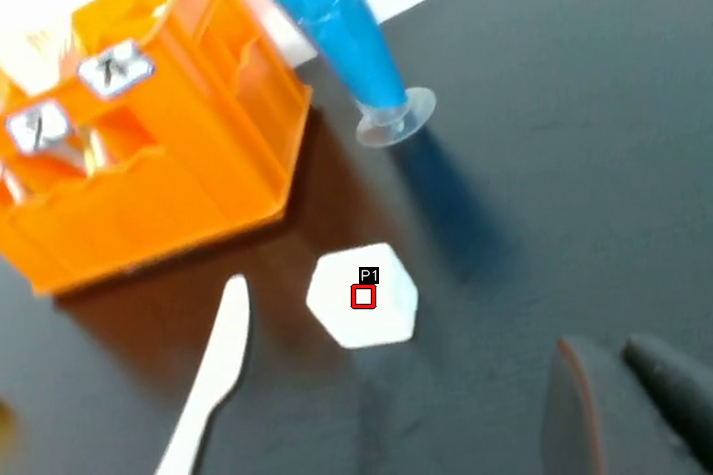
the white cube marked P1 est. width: 50 mm
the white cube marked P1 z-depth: 319 mm
